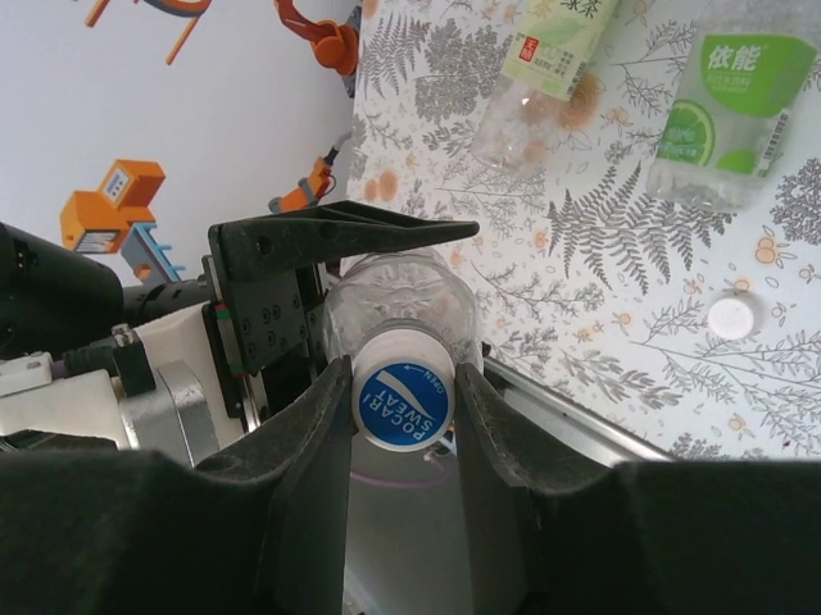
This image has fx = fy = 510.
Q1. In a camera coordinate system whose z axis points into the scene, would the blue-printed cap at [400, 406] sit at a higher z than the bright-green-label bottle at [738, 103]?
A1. No

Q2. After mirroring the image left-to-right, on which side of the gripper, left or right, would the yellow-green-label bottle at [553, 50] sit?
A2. Left

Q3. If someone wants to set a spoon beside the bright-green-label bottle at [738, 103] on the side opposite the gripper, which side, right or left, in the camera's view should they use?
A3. Right

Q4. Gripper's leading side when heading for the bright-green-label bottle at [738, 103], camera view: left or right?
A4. Right

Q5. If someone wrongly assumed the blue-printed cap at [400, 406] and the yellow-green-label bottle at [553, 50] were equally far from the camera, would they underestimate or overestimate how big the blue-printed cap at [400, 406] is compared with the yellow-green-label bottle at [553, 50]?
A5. Overestimate

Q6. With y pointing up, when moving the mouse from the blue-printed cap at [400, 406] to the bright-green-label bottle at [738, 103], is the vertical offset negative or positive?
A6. Positive

